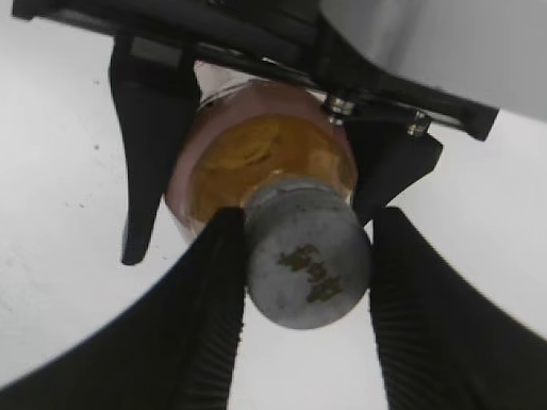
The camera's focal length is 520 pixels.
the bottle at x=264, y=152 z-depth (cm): 14.5
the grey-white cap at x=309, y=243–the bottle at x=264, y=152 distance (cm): 4.3
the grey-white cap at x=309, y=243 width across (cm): 2.5
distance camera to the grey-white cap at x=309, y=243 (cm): 10.8
